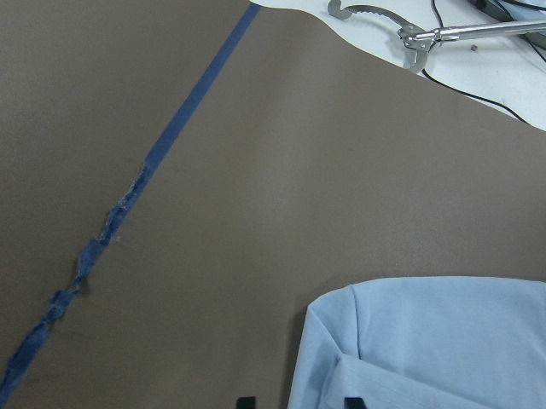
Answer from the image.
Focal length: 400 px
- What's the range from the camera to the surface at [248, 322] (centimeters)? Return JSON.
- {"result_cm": 22.1}
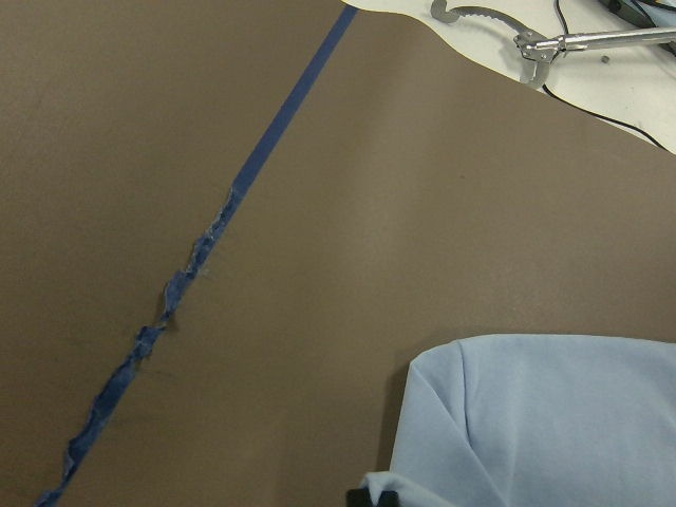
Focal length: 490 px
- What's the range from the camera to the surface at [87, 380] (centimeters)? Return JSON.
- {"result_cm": 21.6}
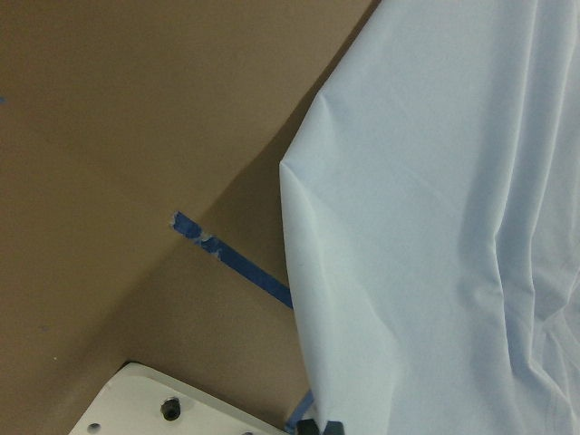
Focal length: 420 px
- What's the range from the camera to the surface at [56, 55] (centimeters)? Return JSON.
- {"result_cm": 20.3}
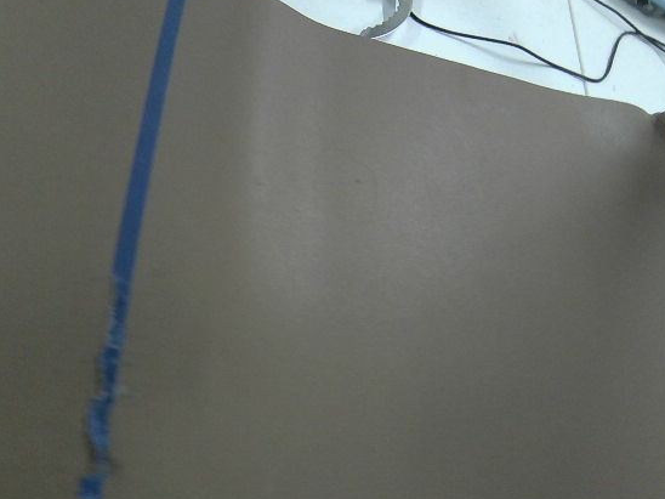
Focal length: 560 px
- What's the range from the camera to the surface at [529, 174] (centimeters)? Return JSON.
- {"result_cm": 38.2}
